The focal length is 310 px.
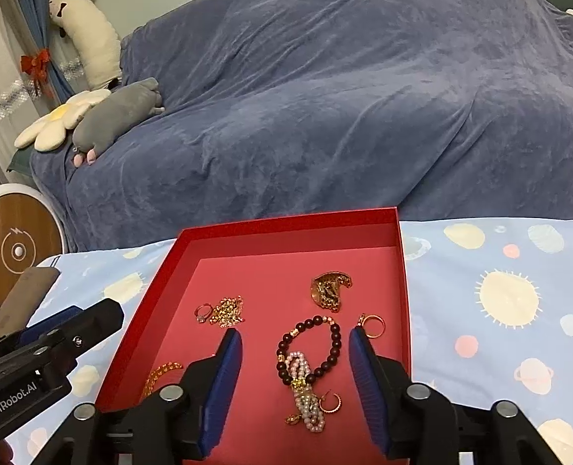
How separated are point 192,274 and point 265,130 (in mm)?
498

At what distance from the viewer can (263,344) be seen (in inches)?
10.13

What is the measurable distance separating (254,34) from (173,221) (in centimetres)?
74.9

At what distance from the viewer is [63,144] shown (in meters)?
1.00

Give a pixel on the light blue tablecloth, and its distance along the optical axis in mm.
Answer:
(517,329), 195 mm

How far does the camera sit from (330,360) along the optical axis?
0.722ft

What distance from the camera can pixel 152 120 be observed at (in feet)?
3.55

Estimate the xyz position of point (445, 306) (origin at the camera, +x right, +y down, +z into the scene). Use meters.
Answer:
(0.139, 0.063, 0.236)

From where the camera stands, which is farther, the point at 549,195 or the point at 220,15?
the point at 220,15

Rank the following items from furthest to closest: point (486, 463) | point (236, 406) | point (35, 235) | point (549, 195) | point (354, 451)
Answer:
point (35, 235) > point (549, 195) > point (236, 406) > point (354, 451) > point (486, 463)

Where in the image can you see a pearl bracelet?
(305,399)

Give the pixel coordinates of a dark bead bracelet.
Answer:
(336, 344)

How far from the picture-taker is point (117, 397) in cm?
21.3

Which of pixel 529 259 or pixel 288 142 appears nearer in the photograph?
pixel 529 259

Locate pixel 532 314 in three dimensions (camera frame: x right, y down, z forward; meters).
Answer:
(0.217, 0.068, 0.198)

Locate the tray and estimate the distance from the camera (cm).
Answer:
(288, 225), 31.3 cm

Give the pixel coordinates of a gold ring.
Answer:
(374, 326)

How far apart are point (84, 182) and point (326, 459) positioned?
3.837 ft

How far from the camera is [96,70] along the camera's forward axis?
4.370ft

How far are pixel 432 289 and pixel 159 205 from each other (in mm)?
855

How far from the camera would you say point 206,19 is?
1.10 metres

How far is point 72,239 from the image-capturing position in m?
1.07
